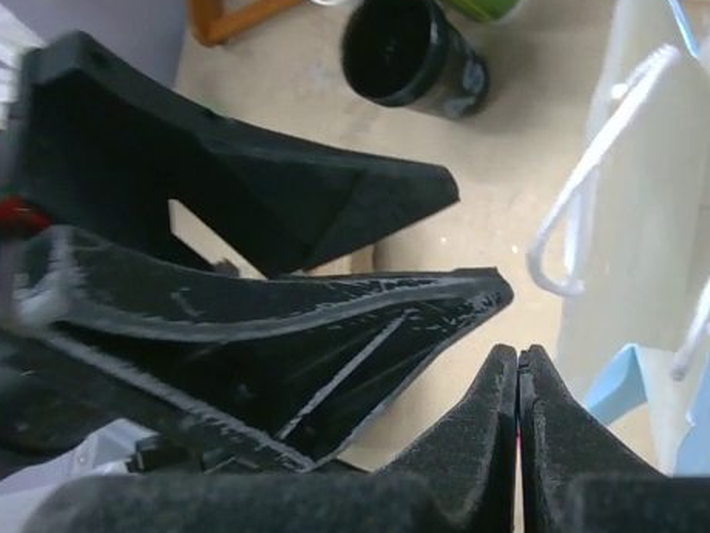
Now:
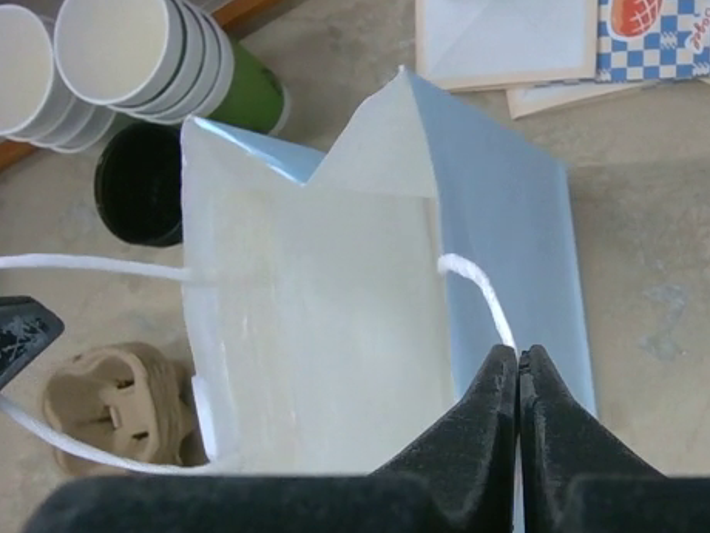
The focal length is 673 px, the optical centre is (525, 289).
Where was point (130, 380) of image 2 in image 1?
hidden
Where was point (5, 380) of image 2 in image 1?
moved
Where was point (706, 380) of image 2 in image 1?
out of view
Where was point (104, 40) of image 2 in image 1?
out of view
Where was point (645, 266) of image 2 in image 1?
out of view
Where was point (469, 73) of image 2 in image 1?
out of view
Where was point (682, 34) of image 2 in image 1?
out of view
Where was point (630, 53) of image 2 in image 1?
out of view
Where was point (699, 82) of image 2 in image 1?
out of view
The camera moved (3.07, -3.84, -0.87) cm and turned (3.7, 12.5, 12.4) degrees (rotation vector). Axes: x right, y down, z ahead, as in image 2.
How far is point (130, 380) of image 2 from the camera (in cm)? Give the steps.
Match in image 1: hidden, so can't triangulate
Estimated depth ≈ 57.2 cm
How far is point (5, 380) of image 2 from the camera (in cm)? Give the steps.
Match in image 1: it moved, so can't triangulate
Estimated depth ≈ 22.7 cm
